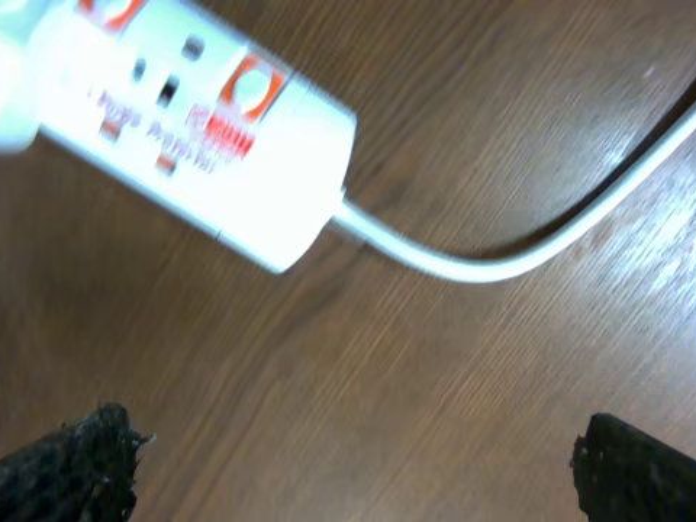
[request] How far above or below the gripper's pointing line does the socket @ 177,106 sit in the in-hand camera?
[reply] You need 5.1 centimetres up.
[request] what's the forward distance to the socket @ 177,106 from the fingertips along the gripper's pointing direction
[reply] Around 10.5 centimetres forward.
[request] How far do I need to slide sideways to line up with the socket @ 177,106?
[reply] 6.7 centimetres to the left.
